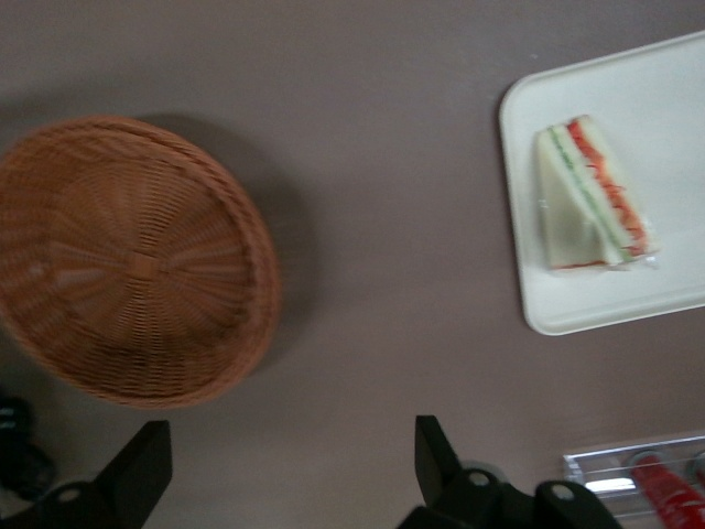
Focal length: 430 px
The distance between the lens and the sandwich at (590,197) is 396 mm.
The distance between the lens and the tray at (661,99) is 394 mm.
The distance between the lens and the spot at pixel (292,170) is 424 mm.
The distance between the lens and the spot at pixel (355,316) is 473 mm.
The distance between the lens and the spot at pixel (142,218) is 428 mm.
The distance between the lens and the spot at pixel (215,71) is 398 mm.
